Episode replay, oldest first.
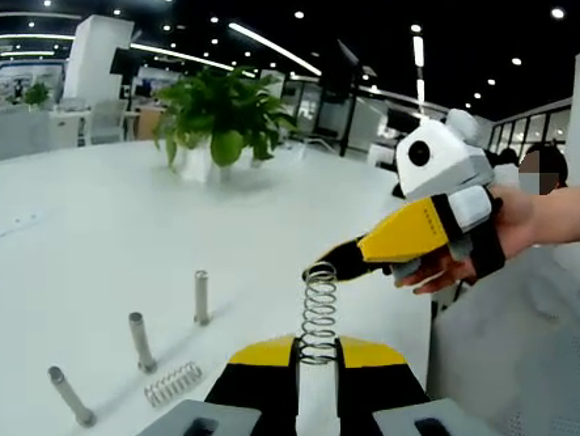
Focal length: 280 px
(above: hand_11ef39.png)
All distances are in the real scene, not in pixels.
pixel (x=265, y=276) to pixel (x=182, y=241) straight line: 6 inches
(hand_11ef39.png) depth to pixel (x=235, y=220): 20 inches
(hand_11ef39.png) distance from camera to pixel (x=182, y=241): 15 inches
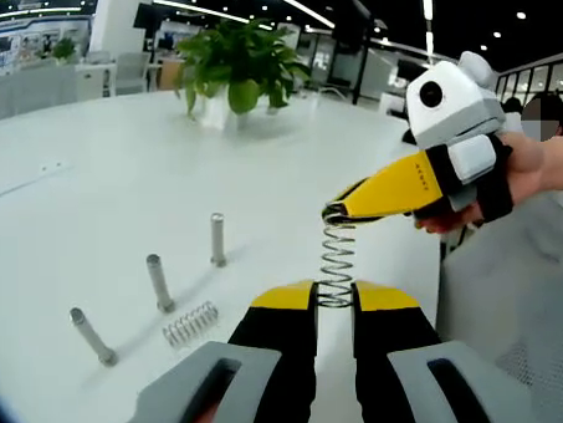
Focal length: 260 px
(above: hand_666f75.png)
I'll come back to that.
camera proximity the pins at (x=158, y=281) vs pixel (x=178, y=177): the pins at (x=158, y=281)
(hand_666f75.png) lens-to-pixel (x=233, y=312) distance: 9 inches
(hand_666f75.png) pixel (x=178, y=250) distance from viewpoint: 11 inches
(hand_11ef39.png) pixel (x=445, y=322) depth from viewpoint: 11 inches
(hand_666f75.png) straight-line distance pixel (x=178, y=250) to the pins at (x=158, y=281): 4 inches
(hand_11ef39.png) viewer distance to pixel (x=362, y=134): 224 inches
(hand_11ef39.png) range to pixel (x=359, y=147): 227 inches
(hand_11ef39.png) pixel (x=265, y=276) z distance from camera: 14 inches
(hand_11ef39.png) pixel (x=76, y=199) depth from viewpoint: 17 inches
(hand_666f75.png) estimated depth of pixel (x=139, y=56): 96 inches
